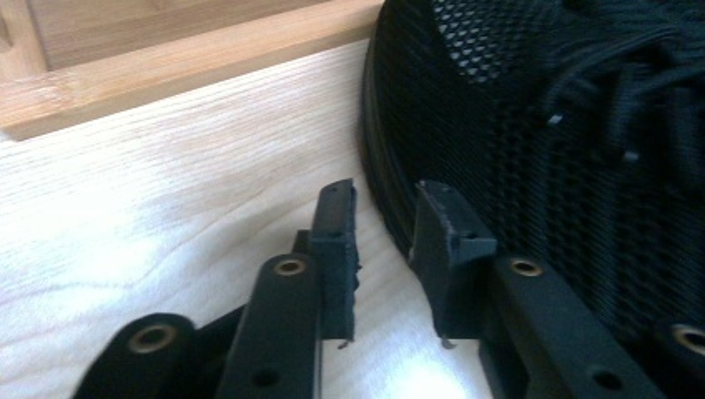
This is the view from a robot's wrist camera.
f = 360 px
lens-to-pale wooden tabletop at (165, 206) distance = 14 cm
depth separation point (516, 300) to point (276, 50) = 11 cm
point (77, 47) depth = 16 cm
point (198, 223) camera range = 14 cm
